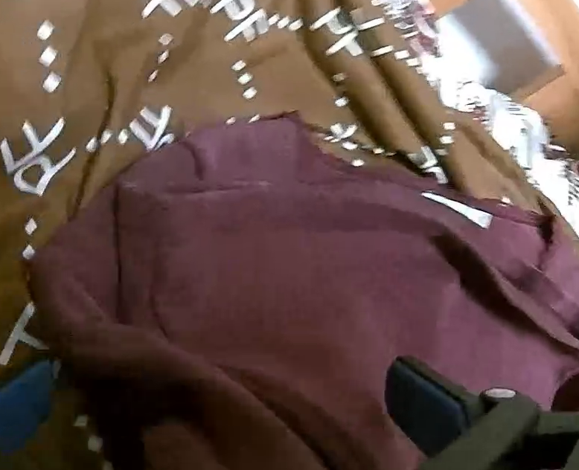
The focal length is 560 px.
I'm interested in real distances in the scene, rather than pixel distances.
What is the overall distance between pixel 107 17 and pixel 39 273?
96 millimetres

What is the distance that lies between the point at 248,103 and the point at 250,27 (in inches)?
1.79

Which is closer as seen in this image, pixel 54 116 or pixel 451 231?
pixel 54 116

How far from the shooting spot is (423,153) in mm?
327

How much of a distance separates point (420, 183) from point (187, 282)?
0.171 meters

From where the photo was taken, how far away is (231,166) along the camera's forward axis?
0.227 m

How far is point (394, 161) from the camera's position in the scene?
0.331 metres

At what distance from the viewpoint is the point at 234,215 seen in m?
0.214

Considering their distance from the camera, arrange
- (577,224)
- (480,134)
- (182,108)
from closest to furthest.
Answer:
1. (182,108)
2. (480,134)
3. (577,224)

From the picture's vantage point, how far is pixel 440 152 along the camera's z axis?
12.89 inches

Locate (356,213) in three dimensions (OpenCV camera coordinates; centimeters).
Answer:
(3.1, -1.0, 25.6)

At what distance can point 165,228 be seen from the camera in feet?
0.627

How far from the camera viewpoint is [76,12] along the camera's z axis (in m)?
0.164

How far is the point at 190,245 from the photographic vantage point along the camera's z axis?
0.646 ft

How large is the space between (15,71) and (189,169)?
0.274 ft

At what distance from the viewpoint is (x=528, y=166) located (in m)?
0.521

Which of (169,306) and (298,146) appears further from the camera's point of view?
(298,146)

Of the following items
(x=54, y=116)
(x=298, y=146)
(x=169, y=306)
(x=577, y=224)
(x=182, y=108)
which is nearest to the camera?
(x=54, y=116)

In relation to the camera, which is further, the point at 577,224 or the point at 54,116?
the point at 577,224

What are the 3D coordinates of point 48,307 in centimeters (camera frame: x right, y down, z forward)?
(-7.0, 2.1, 14.8)

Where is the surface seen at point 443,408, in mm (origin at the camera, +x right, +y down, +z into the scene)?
(34, 38, 114)

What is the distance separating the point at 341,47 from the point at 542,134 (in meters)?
0.350

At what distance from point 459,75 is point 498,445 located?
0.460 meters
